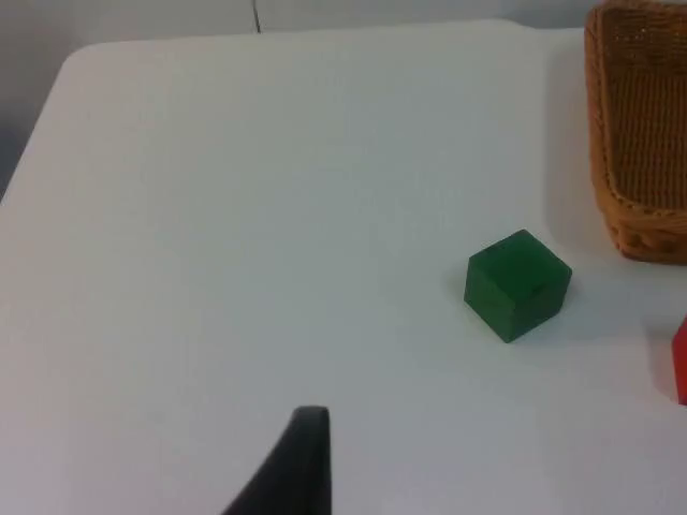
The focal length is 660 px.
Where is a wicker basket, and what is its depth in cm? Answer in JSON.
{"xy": [636, 40], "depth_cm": 62.9}
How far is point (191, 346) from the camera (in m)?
0.47
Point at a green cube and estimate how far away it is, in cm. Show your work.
Position in the image: (516, 284)
Edge pixels: (482, 250), (549, 317)
Size in pixels = sqrt((549 - 482)**2 + (317 - 250)**2) = 95 px
Actual size ~ 6.8 cm
Depth = focal length * actual size / size in pixels = 660 * 6.8 / 95 = 47.2 cm
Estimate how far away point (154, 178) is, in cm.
59.3
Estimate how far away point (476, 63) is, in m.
0.68
